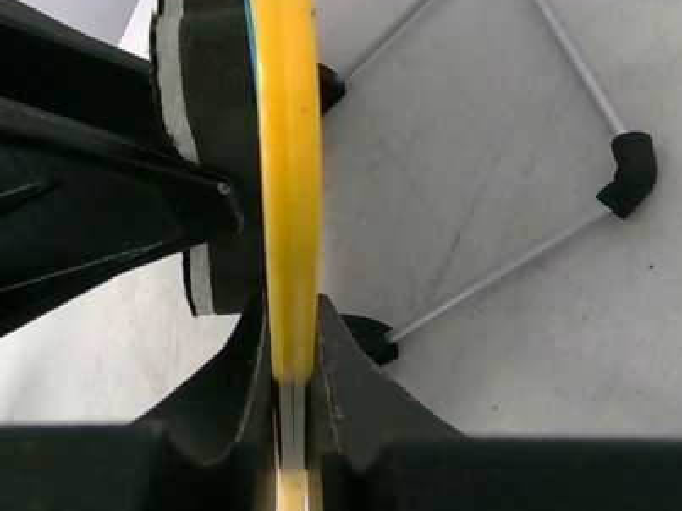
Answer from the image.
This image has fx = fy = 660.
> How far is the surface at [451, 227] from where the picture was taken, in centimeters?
~25 cm
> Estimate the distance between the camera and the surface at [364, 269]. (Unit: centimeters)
~28 cm
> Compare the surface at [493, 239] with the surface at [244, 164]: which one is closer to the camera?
the surface at [244, 164]
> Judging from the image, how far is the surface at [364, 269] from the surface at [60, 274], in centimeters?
~16 cm
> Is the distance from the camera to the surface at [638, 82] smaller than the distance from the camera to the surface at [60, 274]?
no
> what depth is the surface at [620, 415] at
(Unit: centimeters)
~18 cm
